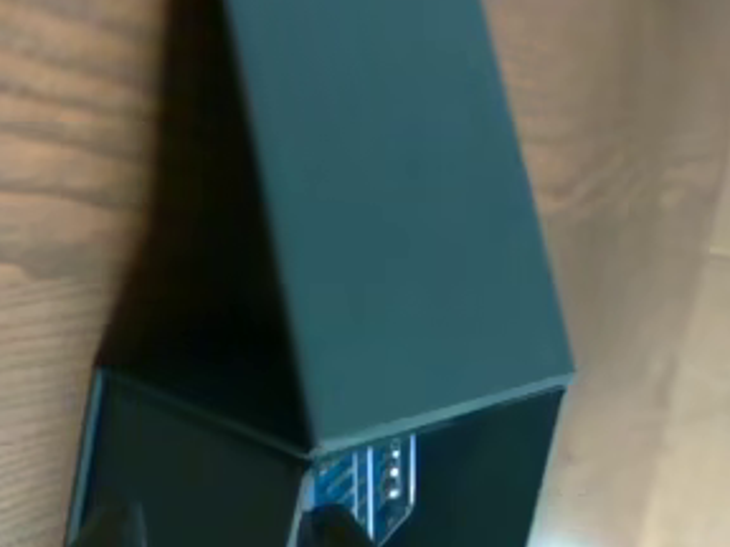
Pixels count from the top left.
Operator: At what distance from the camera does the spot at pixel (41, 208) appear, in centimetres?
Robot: 21 cm or so.
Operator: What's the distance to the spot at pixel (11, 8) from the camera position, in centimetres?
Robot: The depth is 19 cm.
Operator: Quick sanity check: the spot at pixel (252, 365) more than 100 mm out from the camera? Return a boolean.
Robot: True
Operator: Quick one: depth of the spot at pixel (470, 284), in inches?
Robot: 12 in.
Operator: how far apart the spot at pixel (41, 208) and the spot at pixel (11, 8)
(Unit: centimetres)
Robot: Around 5 cm, point to point.
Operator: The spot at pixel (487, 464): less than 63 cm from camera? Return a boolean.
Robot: True
